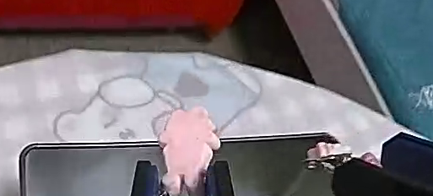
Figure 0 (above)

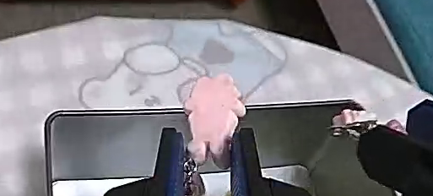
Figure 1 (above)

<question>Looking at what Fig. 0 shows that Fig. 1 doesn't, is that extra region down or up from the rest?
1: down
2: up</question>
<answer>2</answer>
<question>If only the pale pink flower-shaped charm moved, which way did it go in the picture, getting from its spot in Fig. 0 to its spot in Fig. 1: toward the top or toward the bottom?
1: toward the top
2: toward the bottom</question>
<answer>1</answer>
